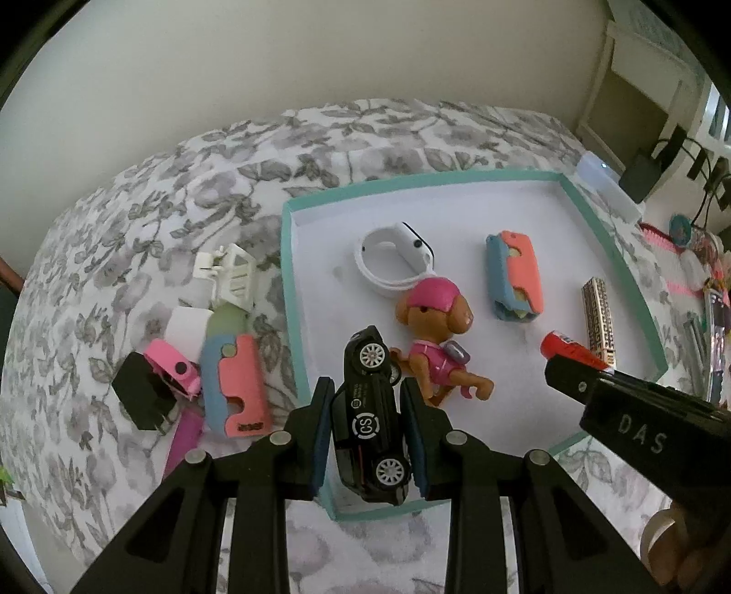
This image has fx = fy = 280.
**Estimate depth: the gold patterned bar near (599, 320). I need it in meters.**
0.165 meters from the camera.

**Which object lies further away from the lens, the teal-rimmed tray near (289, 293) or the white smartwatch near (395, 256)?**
The white smartwatch lies farther out.

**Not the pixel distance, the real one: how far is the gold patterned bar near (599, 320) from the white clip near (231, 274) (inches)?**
11.3 inches or so.

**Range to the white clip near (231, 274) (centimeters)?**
Depth: 19.1 centimeters.

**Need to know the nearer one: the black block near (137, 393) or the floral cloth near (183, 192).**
That would be the black block.

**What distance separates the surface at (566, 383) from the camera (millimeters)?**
118 millimeters, roughly.

